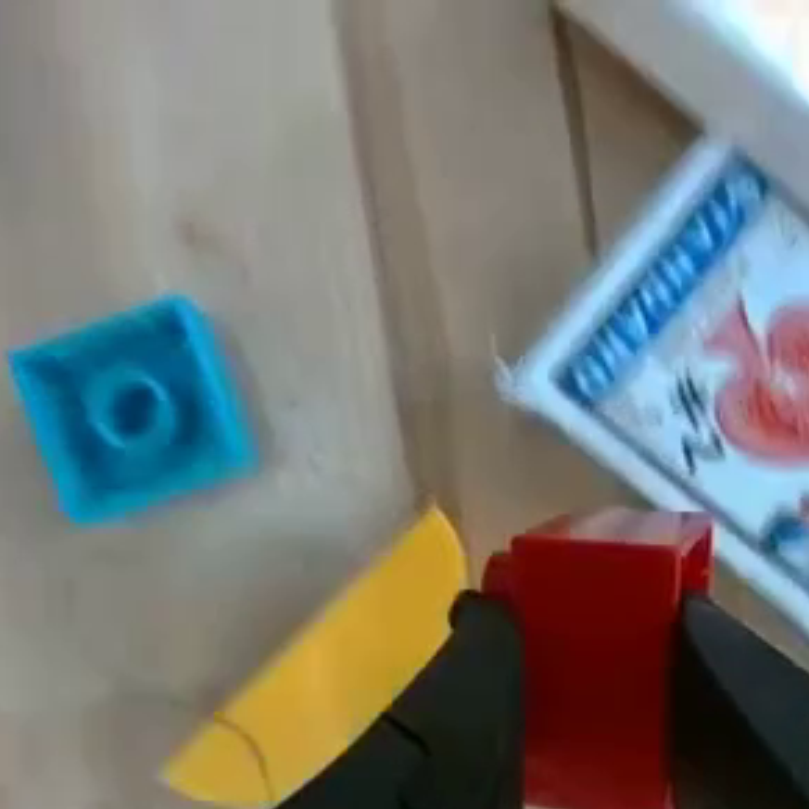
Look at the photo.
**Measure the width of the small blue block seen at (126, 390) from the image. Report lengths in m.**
about 0.037 m

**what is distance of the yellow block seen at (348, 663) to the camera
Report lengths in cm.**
about 16.7 cm

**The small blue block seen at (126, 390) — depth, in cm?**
about 16.9 cm

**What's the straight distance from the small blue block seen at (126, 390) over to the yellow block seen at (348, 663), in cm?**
about 6.5 cm

